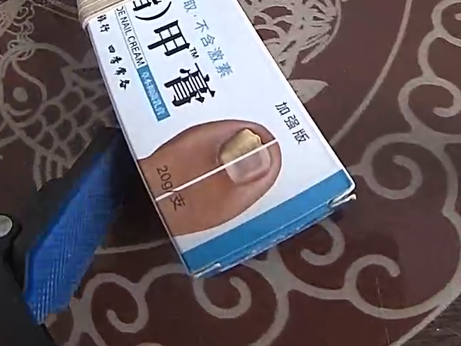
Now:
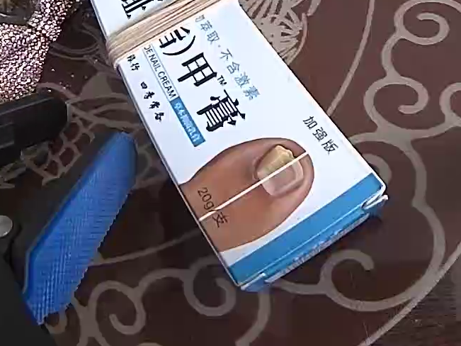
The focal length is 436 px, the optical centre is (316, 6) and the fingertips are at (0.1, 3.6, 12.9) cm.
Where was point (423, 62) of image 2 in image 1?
[459, 64]
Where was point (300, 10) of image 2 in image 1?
out of view
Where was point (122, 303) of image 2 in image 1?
[122, 299]
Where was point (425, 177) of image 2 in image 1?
[456, 184]
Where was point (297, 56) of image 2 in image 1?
[329, 43]
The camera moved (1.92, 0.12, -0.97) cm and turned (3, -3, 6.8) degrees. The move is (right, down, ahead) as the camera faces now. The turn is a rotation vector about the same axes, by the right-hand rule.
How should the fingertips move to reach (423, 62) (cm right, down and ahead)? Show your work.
Same point in image 1: (459, 64)
Lens distortion: small
With the camera's turn undone = (459, 64) rotated by (-3, 3, -6.8) degrees = (493, 69)
Shift in x = 493 - 423 = 70 px
Pixels from centre = 493 - 316 = 177 px
Depth = (focal length · move right - pixels from centre · move ahead) / shift = (436 · 1.92 - 177 · (-0.97)) / 70 = (837.12 - (-171.69)) / 70 = 1008.81 / 70 = 14.4 cm
Right of the camera = (x - centre x) · depth / focal length = (423 - 316) · 14.4 / 436 = 3.5 cm
Down from the camera = (y - centre y) · depth / focal length = (62 - 6) · 14.4 / 436 = 1.8 cm
Offset = (right, down, depth) - fingertips = (3.5, 1.8, 14.4) - (0.1, 3.6, 12.9) = (3.4, -1.8, 1.5) cm
Between the fingers? no
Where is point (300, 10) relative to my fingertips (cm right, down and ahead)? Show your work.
Same point in image 1: out of view, so can't triangulate
Depth by eye ≈ 15.5 cm
Right of the camera = (x - centre x) · depth / focal length = (300 - 316) · 15.5 / 436 = -0.6 cm
Down from the camera = (y - centre y) · depth / focal length = (10 - 6) · 15.5 / 436 = 0.1 cm
Offset = (right, down, depth) - fingertips = (-0.6, 0.1, 15.5) - (0.1, 3.6, 12.9) = (-0.7, -3.5, 2.6) cm
Between the fingers? no
